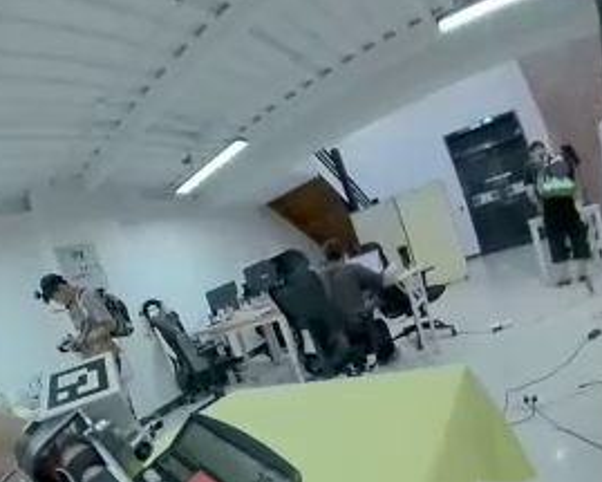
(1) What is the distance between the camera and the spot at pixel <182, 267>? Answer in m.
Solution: 4.49 m
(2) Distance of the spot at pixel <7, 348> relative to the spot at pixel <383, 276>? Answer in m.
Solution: 3.47 m
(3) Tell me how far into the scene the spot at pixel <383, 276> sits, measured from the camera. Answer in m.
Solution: 2.35 m
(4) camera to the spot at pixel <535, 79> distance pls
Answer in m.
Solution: 6.31 m
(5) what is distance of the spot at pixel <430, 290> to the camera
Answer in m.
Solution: 2.95 m
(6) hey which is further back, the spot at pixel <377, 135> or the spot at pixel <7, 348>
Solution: the spot at pixel <377, 135>
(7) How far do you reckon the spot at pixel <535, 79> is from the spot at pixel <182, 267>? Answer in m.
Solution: 7.61 m
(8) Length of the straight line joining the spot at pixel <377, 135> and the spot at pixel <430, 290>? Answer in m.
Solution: 6.07 m
